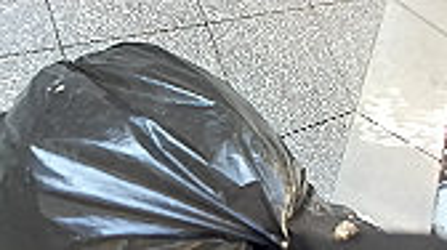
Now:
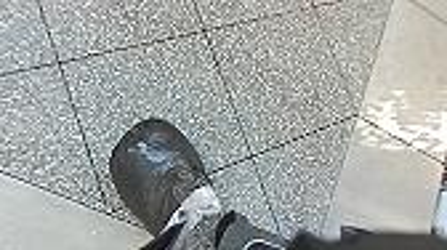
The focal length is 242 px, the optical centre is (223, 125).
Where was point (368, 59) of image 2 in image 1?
[364, 58]
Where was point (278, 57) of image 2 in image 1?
[277, 51]
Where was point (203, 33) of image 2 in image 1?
[205, 25]
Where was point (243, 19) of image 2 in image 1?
[244, 15]
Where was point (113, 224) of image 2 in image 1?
hidden
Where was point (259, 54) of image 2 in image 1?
[259, 48]
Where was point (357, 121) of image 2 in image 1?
[355, 116]
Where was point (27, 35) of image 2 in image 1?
[30, 20]
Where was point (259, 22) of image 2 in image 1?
[259, 18]
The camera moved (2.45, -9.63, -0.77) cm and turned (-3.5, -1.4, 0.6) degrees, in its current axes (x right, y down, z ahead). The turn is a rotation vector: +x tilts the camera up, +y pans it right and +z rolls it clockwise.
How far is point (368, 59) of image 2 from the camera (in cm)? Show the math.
In image 1: (364, 58)
Lens distortion: small
With the camera's turn undone = (364, 58) rotated by (3.5, 1.4, -0.6) degrees = (374, 39)
Disparity in y = 39 − 59 = -20 px
Pixels from centre = 39 − 125 = -86 px
Depth = (focal length × move down − pixels from centre × move ahead) ÷ disparity = (242 × (-9.63) − (-86) × (-0.77)) ÷ (-20) = (-2330.46 − 66.22) ÷ (-20) = -2396.68 ÷ (-20) = 119.8 cm
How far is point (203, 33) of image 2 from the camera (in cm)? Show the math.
In image 1: (205, 25)
Lens distortion: small
With the camera's turn undone = (205, 25) rotated by (3.5, 1.4, -0.6) degrees = (209, 8)
Disparity in y = 8 − 33 = -25 px
Pixels from centre = 8 − 125 = -117 px
Depth = (focal length × move down − pixels from centre × move ahead) ÷ disparity = (242 × (-9.63) − (-117) × (-0.77)) ÷ (-25) = (-2330.46 − 90.09) ÷ (-25) = -2420.55 ÷ (-25) = 96.8 cm
